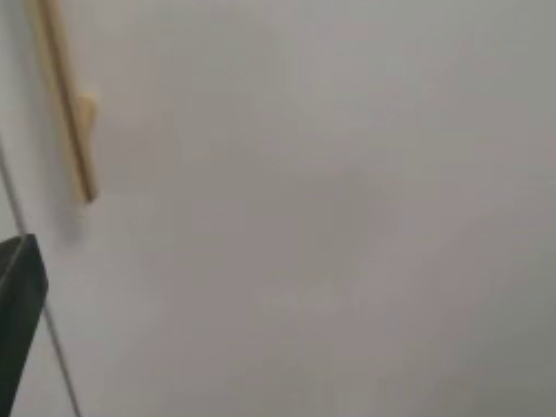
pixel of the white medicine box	No white medicine box in this image.
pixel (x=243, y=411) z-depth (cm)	42.7
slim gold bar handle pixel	(x=54, y=45)
